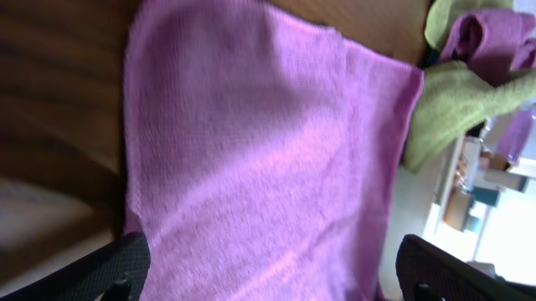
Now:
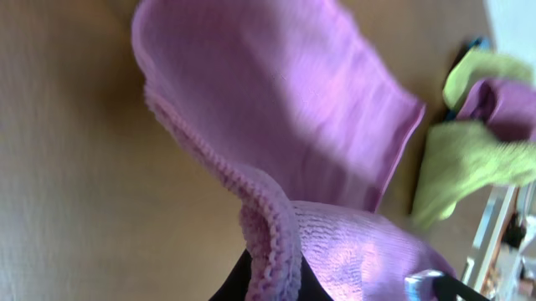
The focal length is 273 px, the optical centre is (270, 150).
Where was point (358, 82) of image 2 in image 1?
[349, 79]
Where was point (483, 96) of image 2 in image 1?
[465, 30]
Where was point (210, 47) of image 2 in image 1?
[186, 147]
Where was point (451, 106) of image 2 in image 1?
[434, 46]
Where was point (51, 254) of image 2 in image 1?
out of view
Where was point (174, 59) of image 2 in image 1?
[148, 190]
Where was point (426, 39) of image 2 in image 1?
out of view
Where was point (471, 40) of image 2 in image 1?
out of view
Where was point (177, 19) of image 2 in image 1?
[134, 143]
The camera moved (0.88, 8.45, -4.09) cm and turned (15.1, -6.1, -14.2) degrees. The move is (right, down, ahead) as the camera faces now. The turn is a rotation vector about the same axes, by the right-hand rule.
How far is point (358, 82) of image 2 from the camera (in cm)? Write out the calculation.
Match in image 1: (349, 79)
Lens distortion: small
With the camera's turn undone = (349, 79) rotated by (-15.1, 6.1, 14.2) degrees = (386, 176)
Disparity in y = 176 - 82 = 94 px
Pixels from centre = 176 - 150 = 26 px
Depth = (focal length * move down - pixels from centre * move ahead) / disparity = (273 * 8.45 - 26 * (-4.09)) / 94 = (2306.85 - (-106.34)) / 94 = 2413.19 / 94 = 25.7 cm
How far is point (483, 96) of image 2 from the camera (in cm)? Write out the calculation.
Match in image 1: (465, 30)
Lens distortion: small
With the camera's turn undone = (465, 30) rotated by (-15.1, 6.1, 14.2) degrees = (516, 156)
Disparity in y = 156 - 96 = 60 px
Pixels from centre = 156 - 150 = 6 px
Depth = (focal length * move down - pixels from centre * move ahead) / disparity = (273 * 8.45 - 6 * (-4.09)) / 60 = (2306.85 - (-24.54)) / 60 = 2331.39 / 60 = 38.9 cm
